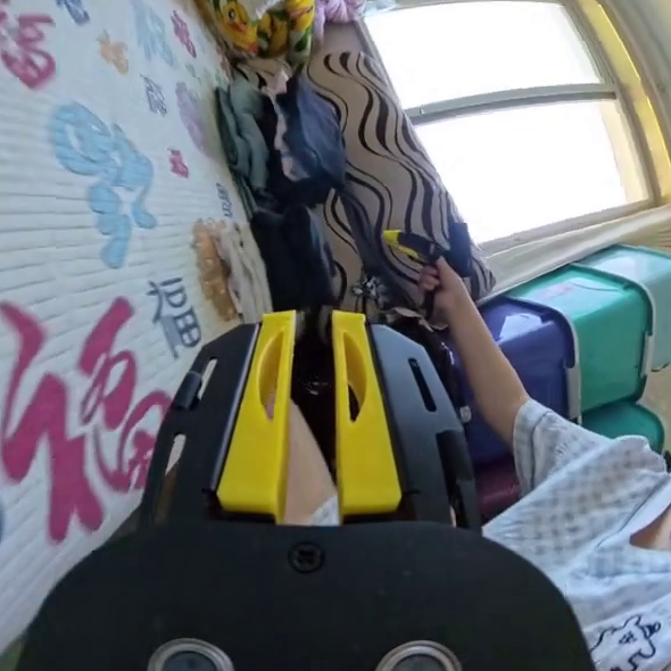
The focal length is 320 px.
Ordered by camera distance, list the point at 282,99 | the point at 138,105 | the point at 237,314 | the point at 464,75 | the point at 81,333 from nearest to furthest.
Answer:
the point at 81,333 → the point at 138,105 → the point at 237,314 → the point at 282,99 → the point at 464,75

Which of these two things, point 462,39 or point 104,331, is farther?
point 462,39

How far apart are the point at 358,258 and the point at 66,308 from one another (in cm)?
88.1

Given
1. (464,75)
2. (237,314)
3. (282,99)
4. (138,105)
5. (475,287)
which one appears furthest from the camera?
(464,75)

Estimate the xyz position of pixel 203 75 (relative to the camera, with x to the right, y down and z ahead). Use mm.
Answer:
(-302, -599, 543)

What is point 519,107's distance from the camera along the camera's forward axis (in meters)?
1.239

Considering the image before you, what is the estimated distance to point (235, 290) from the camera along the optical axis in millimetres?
494

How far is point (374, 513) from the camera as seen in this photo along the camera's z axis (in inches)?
2.57

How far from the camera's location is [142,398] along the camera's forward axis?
0.256 meters

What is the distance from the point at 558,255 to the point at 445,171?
678 millimetres

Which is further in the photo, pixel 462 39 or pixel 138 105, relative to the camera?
pixel 462 39

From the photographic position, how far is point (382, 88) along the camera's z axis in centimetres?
91.4

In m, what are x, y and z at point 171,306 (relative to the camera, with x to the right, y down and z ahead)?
(-0.183, -0.030, 0.326)

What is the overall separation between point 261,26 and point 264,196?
2.251 ft

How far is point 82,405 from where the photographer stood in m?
0.189

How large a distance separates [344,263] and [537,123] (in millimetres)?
1390

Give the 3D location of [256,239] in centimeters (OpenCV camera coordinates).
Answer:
(-12.6, -15.2, 48.4)

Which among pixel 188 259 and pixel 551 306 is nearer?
pixel 188 259

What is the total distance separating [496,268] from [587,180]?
947 millimetres

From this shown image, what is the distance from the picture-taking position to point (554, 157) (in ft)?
4.229

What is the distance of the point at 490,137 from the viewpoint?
1.306 meters

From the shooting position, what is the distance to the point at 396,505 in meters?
0.066

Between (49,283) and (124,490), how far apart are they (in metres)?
0.172
